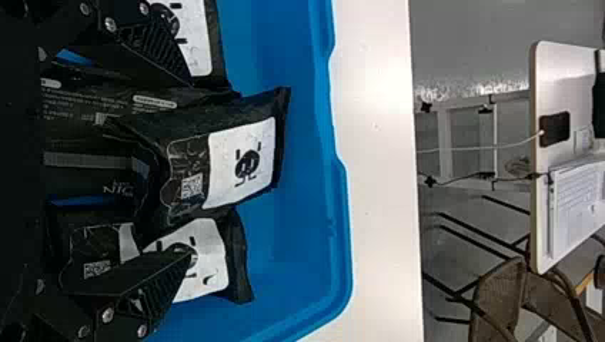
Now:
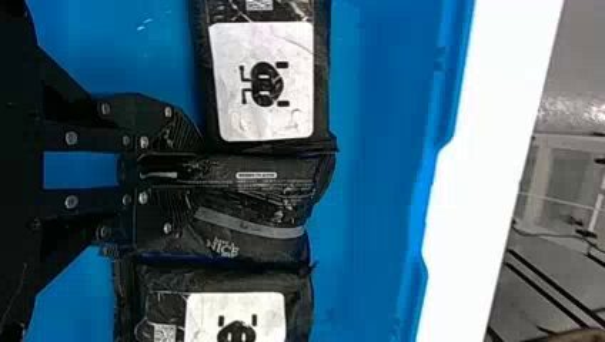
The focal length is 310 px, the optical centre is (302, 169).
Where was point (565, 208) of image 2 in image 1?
[473, 166]
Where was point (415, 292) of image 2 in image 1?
[339, 189]
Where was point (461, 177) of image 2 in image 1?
[364, 108]
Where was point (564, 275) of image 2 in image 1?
[486, 224]
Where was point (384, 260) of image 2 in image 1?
[307, 171]
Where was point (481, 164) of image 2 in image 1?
[378, 96]
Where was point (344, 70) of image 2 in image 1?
[237, 14]
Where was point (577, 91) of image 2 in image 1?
[457, 67]
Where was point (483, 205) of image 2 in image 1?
[389, 133]
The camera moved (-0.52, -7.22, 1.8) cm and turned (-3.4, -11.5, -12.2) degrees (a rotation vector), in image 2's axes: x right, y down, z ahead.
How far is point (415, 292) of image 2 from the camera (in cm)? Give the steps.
Match in image 1: (339, 189)
Lens distortion: small
Corrected for the turn = (339, 189) rotated by (3.4, 11.5, 12.2) degrees = (400, 186)
Shift in y = 186 - 292 = -106 px
Pixels from centre = 186 - 169 = 17 px
Depth = (focal length * move down - pixels from centre * move ahead) / shift = (310 * (-7.22) - 17 * 1.8) / (-106) = (-2238.2 - 30.6) / (-106) = -2268.8 / (-106) = 21.4 cm
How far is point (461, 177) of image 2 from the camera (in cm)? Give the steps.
Match in image 1: (364, 108)
Lens distortion: small
Corrected for the turn = (364, 108) rotated by (3.4, 11.5, 12.2) degrees = (448, 107)
Shift in y = 107 - 177 = -70 px
Pixels from centre = 107 - 169 = -62 px
Depth = (focal length * move down - pixels from centre * move ahead) / shift = (310 * (-7.22) - (-62) * 1.8) / (-70) = (-2238.2 - (-111.6)) / (-70) = -2126.6 / (-70) = 30.4 cm
